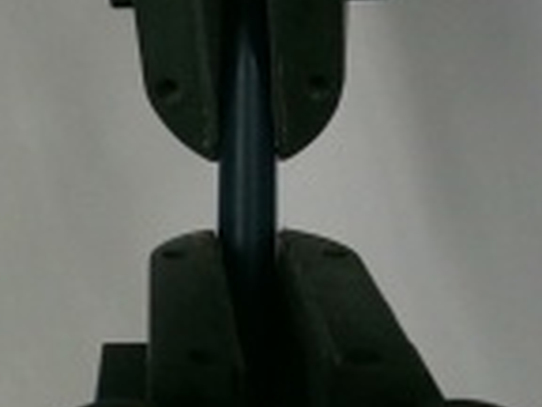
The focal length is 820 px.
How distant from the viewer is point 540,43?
7.41 inches

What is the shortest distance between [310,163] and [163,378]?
0.129 metres

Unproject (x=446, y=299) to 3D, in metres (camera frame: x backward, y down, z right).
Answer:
(-0.194, 0.022, 0.040)

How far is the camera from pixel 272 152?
0.098m

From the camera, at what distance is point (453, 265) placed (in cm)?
19.3

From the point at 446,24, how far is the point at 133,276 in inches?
3.72

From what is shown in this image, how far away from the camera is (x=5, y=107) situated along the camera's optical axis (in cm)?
20.4

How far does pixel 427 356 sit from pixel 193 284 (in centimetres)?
12.0

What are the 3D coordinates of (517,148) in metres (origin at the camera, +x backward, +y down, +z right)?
(-0.190, -0.012, 0.054)

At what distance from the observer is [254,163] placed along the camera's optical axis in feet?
0.317

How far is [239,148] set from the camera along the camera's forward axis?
9.7 cm

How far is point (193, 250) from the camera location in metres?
0.095

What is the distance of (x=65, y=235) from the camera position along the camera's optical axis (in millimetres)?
204

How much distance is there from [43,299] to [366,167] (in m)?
0.088

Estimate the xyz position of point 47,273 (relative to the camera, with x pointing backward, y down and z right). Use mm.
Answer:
(-205, 18, -58)

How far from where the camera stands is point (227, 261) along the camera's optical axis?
3.76 inches

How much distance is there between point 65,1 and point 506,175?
113 mm

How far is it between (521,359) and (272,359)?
115mm
